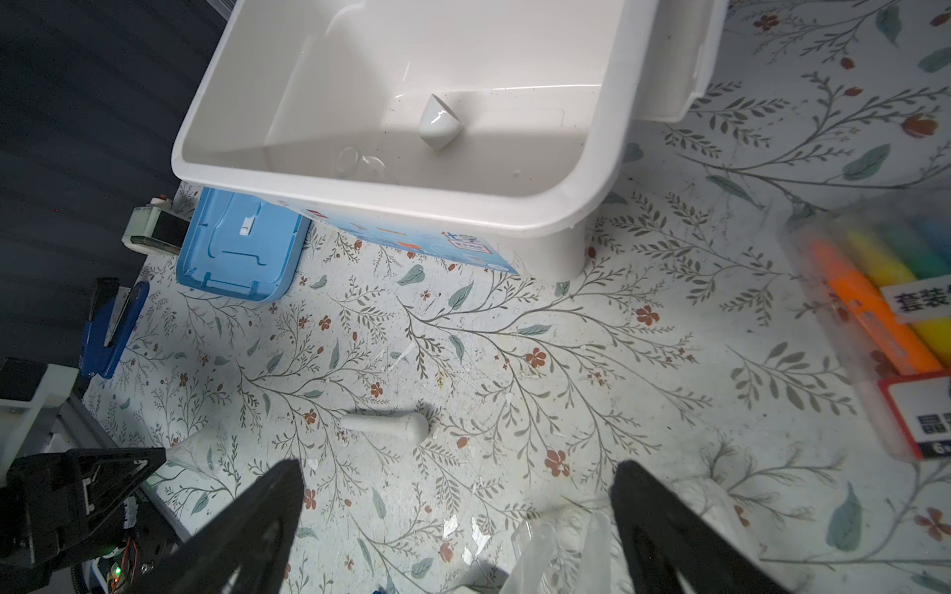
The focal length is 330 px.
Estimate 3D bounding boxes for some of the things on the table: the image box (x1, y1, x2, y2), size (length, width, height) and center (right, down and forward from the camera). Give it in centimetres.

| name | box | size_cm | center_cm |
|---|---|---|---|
| white pestle | [339, 412, 429, 446] | [9.3, 2.2, 2.4] | [-8.6, 10.9, 31.0] |

